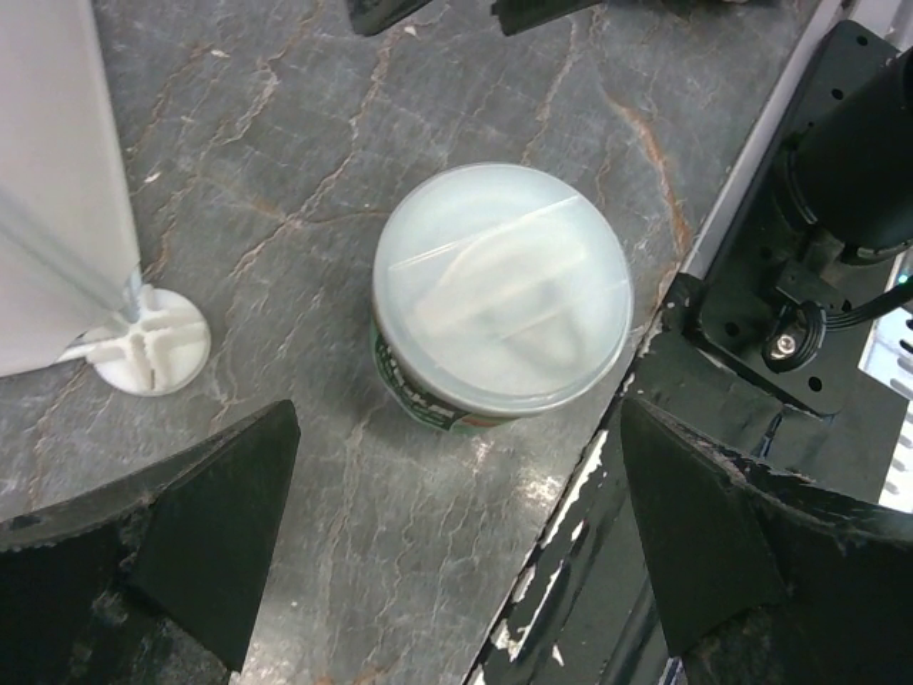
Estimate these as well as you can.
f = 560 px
viewer distance to the small can at (x=501, y=291) - 13.9 cm
the small can at (x=501, y=291) width (real) - 6.7 cm
